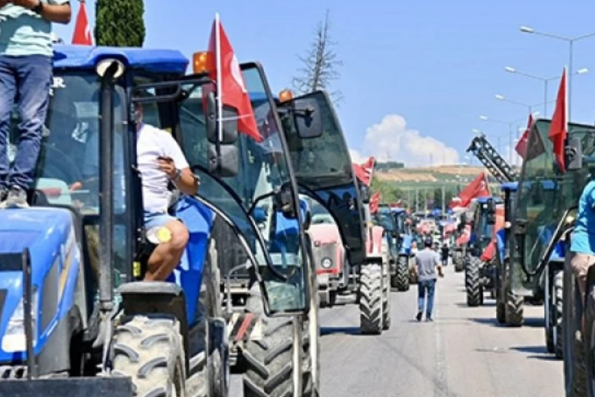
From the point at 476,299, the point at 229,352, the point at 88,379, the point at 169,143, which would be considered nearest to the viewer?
the point at 88,379

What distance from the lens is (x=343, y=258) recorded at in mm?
31509

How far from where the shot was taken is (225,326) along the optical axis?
39.7ft

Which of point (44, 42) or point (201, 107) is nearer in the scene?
point (44, 42)

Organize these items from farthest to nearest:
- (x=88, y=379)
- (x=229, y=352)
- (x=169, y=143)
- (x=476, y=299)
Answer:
(x=476, y=299), (x=229, y=352), (x=169, y=143), (x=88, y=379)

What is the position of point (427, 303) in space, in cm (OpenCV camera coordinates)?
(237, 191, 3403)

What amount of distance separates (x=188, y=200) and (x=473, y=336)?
1748cm

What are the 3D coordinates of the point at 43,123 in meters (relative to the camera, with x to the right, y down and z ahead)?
(-1.34, -0.40, 10.09)

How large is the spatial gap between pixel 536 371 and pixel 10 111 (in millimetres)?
12422

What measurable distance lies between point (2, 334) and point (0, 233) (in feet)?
1.71

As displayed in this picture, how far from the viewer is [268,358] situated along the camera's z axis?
13.6m

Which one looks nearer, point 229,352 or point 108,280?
point 108,280

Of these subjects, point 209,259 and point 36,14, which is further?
point 209,259

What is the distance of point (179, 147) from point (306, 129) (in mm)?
3146

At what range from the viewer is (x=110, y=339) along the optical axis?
978 cm

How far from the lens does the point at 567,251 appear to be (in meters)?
15.5

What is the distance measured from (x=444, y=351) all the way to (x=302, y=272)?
33.9 ft

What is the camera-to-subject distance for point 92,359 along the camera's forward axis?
10.1 meters

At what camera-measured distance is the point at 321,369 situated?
72.1ft

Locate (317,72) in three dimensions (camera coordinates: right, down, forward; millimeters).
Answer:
(486, -3105, 46514)

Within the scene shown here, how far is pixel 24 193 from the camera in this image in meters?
9.90

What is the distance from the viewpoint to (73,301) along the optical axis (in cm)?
969

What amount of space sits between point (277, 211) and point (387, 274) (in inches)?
640
